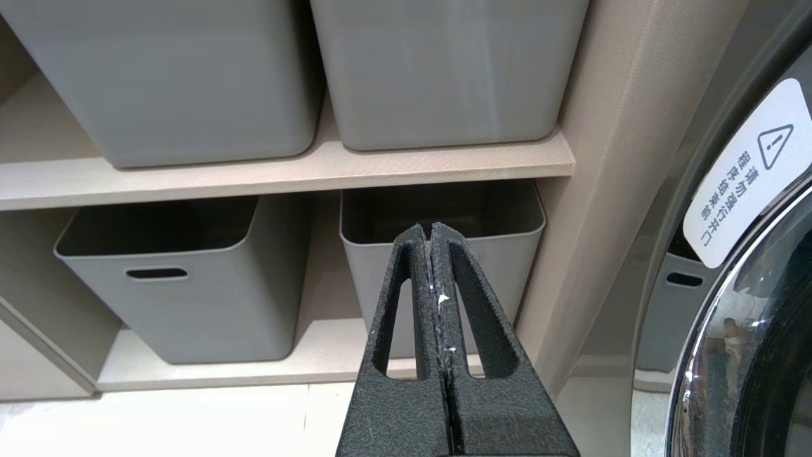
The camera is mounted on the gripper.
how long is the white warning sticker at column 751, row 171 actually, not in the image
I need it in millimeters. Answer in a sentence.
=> Measured end to end, the white warning sticker at column 751, row 171 is approximately 91 millimeters.
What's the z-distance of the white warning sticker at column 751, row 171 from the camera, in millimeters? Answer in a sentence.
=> The z-distance from the camera to the white warning sticker at column 751, row 171 is 221 millimeters.
